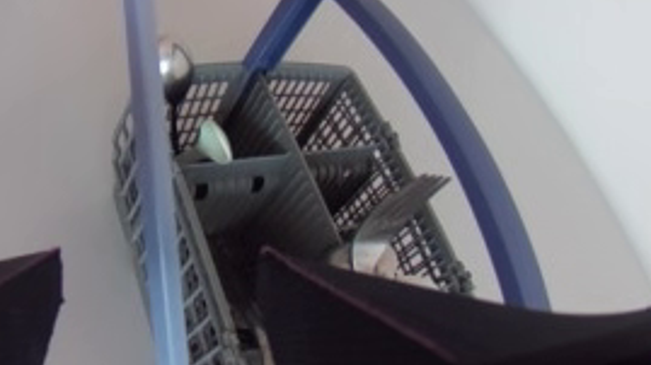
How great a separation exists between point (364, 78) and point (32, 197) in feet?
1.19

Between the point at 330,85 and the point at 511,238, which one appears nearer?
the point at 511,238

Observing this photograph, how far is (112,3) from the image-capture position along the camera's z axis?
47.0cm

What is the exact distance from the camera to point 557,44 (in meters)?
0.73

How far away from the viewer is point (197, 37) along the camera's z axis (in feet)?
1.63

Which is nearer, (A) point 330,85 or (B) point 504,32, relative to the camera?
(A) point 330,85

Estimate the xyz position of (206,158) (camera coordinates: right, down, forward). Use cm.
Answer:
(-6.3, -1.3, 29.0)

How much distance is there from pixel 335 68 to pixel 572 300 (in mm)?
386

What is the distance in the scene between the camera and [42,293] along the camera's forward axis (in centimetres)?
9.9

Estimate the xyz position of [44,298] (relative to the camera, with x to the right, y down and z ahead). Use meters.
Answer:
(-0.056, 0.025, 0.101)

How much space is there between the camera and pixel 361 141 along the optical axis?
14.52 inches

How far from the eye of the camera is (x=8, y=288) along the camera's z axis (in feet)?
0.27

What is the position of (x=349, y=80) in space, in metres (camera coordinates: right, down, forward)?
(0.017, -0.068, 0.369)

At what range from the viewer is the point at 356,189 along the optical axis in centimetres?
37.7

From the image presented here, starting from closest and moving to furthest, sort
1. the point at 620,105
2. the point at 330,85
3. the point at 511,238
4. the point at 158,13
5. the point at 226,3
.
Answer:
1. the point at 511,238
2. the point at 330,85
3. the point at 158,13
4. the point at 226,3
5. the point at 620,105

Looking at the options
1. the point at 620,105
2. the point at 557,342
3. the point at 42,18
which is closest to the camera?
the point at 557,342

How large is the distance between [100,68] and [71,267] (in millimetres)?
182

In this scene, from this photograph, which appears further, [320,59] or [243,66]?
[320,59]

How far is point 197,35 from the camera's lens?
1.635 feet

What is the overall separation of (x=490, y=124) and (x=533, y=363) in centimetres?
62.4

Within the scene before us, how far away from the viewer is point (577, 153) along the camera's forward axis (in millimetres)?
728

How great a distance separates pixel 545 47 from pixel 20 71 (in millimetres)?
687

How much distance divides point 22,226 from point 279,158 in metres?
0.17
